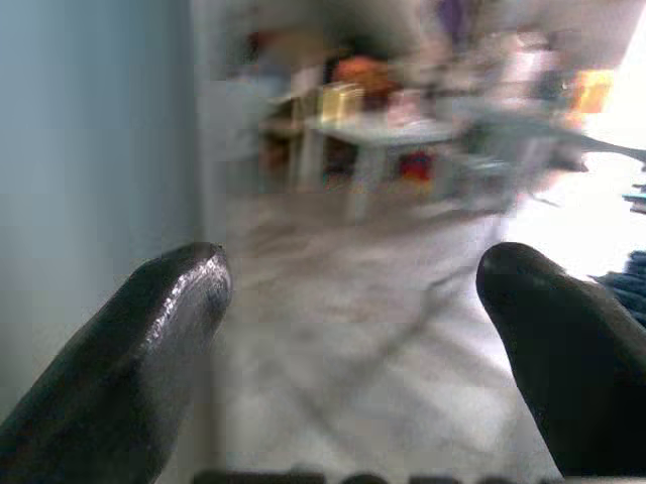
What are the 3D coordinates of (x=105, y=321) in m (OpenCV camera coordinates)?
(-0.035, 0.013, 0.065)

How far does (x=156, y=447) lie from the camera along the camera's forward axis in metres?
0.068

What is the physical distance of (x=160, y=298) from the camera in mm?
69

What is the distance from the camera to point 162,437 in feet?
0.228

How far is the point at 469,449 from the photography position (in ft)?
3.119

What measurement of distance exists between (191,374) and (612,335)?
0.244 ft

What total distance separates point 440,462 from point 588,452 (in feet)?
3.259

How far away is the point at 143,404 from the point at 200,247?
3.6cm

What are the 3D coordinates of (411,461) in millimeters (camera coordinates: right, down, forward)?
(191, 493, 918)

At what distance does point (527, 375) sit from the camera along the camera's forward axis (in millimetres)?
85

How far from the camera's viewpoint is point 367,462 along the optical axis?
2.978ft

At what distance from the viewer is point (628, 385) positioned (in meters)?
0.062

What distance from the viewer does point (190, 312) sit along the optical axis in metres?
0.077

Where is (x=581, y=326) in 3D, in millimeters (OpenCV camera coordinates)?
(45, 15, 72)

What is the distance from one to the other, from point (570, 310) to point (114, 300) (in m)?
0.081

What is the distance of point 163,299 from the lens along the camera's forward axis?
0.070m

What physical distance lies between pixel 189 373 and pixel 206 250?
2.6 centimetres
